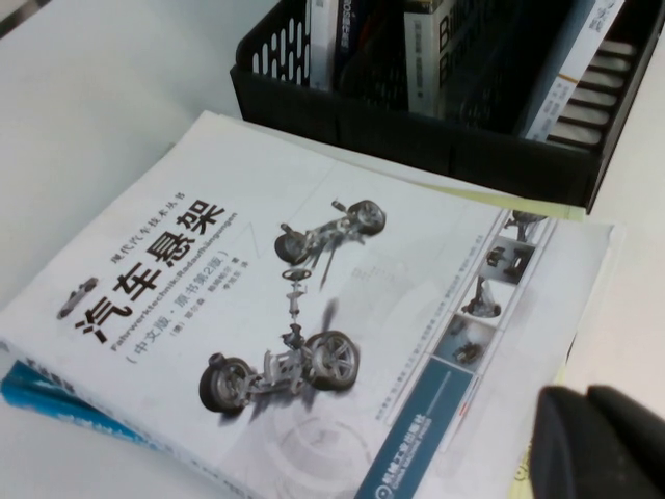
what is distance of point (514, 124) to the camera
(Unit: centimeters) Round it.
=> 48 centimeters
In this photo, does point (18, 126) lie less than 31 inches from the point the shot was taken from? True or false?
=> true
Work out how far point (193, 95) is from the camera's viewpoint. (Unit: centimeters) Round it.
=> 58 centimeters
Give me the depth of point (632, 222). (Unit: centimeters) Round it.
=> 44 centimeters
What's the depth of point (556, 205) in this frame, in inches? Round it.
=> 14 inches
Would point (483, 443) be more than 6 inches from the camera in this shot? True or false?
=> true
